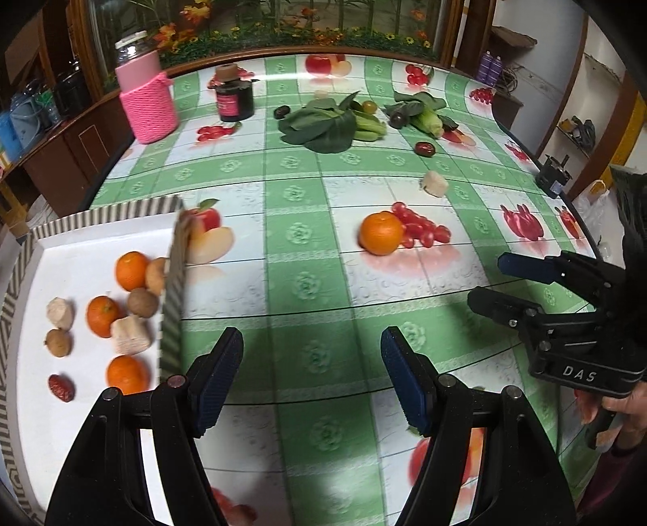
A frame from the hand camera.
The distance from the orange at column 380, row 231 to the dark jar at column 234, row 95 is 11.3 in.
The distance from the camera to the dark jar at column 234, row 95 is 11.1 in.
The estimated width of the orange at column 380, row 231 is 1.3 in.
